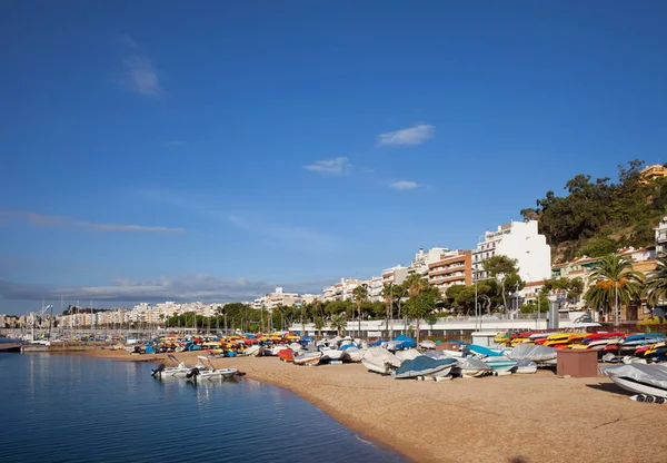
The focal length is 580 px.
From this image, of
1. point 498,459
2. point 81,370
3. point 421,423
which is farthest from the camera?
point 81,370

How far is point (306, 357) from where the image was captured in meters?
57.5

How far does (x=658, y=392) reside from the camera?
23.5 m

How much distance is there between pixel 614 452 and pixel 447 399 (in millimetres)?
11782

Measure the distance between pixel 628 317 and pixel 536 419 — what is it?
177 feet

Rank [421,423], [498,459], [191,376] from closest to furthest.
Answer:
[498,459]
[421,423]
[191,376]

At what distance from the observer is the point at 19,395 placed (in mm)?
46031

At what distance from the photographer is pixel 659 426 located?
19391mm

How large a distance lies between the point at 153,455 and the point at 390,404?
1201cm

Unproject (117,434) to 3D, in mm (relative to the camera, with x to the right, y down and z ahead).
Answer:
(-10549, 9898, 28453)

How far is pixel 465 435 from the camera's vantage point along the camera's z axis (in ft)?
72.3

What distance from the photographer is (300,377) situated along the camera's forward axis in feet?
157

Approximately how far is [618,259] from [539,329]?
11.4 meters

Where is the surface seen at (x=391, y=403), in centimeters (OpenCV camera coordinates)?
(302, 888, 3014)

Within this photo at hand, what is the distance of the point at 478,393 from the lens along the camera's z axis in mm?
29766

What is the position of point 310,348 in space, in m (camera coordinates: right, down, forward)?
(-2.61, 13.41, 66.69)

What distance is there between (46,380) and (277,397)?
3157cm

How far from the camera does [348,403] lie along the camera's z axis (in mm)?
33312

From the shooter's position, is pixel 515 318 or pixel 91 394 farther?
pixel 515 318

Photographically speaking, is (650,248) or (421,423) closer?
(421,423)

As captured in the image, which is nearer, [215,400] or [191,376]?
[215,400]

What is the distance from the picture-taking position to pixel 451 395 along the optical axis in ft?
97.4

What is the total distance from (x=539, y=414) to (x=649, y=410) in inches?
156
